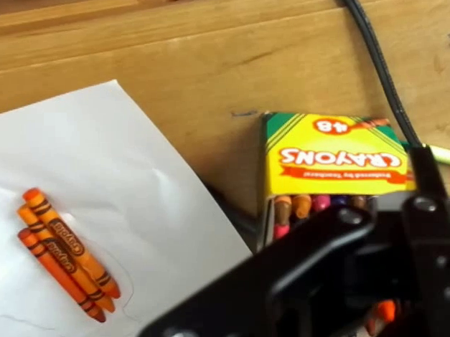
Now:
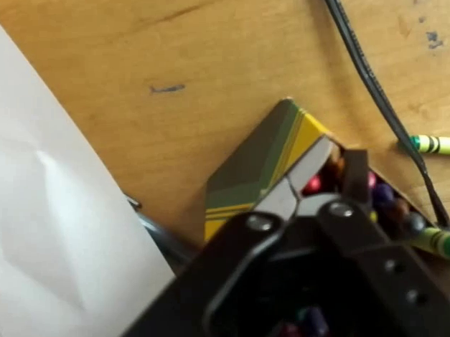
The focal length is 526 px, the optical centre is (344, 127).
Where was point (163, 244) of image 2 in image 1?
[237, 223]
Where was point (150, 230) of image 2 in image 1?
[230, 215]
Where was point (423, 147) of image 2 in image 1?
[437, 157]
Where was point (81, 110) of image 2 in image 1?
[180, 128]
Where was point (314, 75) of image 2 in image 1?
[360, 103]
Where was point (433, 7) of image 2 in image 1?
out of view
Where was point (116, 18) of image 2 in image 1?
[206, 62]
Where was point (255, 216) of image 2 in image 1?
on the gripper
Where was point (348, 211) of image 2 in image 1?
on the gripper
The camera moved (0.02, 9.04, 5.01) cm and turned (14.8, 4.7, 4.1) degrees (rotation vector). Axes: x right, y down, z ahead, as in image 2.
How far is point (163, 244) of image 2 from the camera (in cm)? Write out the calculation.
Match in image 1: (237, 223)
Lens distortion: small
Without the rotation = (237, 223) rotated by (-14.8, -4.7, -4.1) degrees = (192, 388)
Shift in y = 388 - 244 = 144 px
Pixels from centre = 388 - 127 = 261 px
Depth = (focal length * move down - pixels from centre * move ahead) / shift = (526 * 9.04 - 261 * 5.01) / 144 = (4755.04 - 1307.61) / 144 = 3447.43 / 144 = 23.9 cm
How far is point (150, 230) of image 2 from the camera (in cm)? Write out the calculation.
Match in image 1: (230, 215)
Lens distortion: small
Without the rotation = (230, 215) rotated by (-14.8, -4.7, -4.1) degrees = (184, 379)
Shift in y = 379 - 230 = 149 px
Pixels from centre = 379 - 127 = 252 px
Depth = (focal length * move down - pixels from centre * move ahead) / shift = (526 * 9.04 - 252 * 5.01) / 149 = (4755.04 - 1262.52) / 149 = 3492.52 / 149 = 23.4 cm
